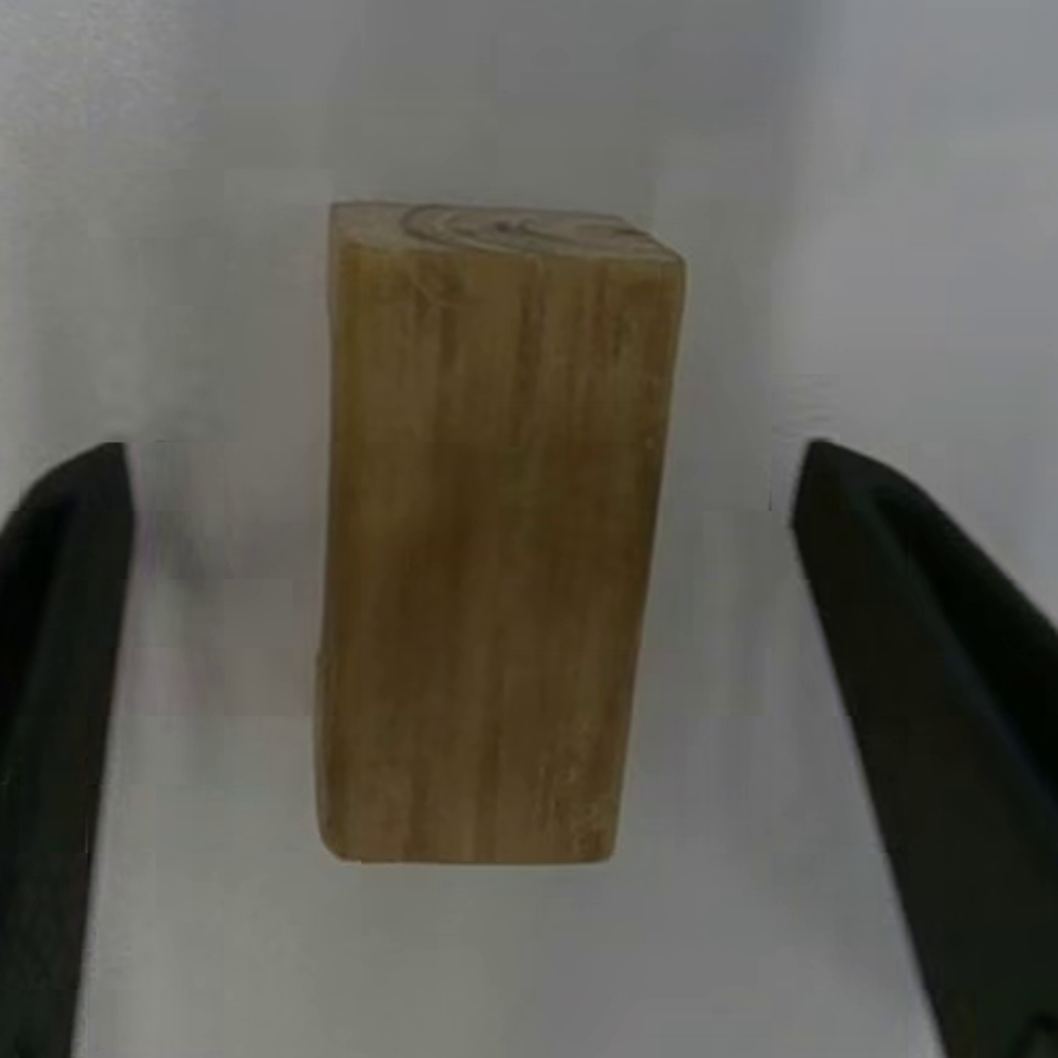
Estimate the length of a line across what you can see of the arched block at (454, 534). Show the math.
Real size ≈ 2.8 cm
Opposite edges: (328, 531), (652, 540)
Size in pixels = sqrt((652 - 328)^2 + (540 - 531)^2) = 324 px
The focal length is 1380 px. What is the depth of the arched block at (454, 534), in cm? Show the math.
Distance from the camera = focal length * real size / size in pixels = 1380 * 2.8 / 324 = 11.9 cm
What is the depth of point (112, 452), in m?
0.13
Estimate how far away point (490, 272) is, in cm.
11.0
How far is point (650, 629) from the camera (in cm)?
15.5
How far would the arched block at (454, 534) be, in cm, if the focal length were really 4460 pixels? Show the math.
Distance from the camera = focal length * real size / size in pixels = 4460 * 2.8 / 324 = 38.5 cm
